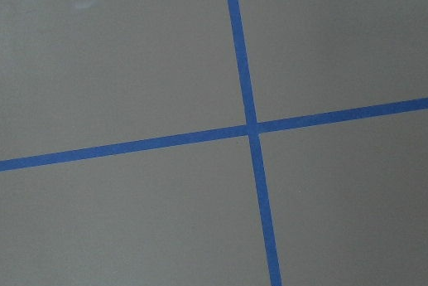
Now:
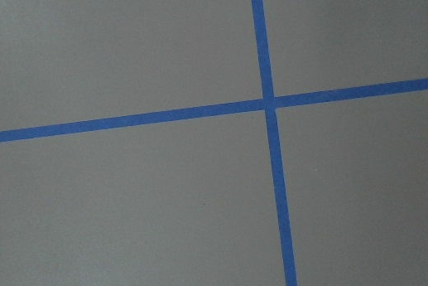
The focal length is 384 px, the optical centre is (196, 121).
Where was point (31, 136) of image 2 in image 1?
[25, 165]
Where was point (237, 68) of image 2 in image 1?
[220, 95]
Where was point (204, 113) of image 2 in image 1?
[190, 139]
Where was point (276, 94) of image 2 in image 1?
[258, 120]
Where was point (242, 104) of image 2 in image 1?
[226, 130]
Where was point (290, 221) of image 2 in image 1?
[276, 243]
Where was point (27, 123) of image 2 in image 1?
[21, 153]
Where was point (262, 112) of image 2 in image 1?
[246, 137]
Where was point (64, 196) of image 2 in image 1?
[57, 223]
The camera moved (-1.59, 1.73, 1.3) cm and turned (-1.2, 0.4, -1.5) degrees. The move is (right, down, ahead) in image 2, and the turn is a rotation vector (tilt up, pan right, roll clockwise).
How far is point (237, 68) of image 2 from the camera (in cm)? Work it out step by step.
Match in image 1: (220, 95)
Lens distortion: small
With the camera's turn undone = (220, 95) rotated by (1.2, -0.4, 1.5) degrees = (218, 88)
Parallax in y = 88 − 68 = 20 px
Pixels from centre = 88 − 121 = -33 px
Depth = (focal length × move down − pixels from centre × move ahead) ÷ parallax = (384 × 1.73 − (-33) × 1.3) ÷ 20 = (664.32 − (-42.9)) ÷ 20 = 707.22 ÷ 20 = 35.4 cm
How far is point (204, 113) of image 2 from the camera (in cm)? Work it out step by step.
Match in image 1: (190, 139)
Lens distortion: small
With the camera's turn undone = (190, 139) rotated by (1.2, -0.4, 1.5) degrees = (187, 131)
Parallax in y = 131 − 113 = 18 px
Pixels from centre = 131 − 121 = 10 px
Depth = (focal length × move down − pixels from centre × move ahead) ÷ parallax = (384 × 1.73 − 10 × 1.3) ÷ 18 = (664.32 − 13) ÷ 18 = 651.32 ÷ 18 = 36.2 cm
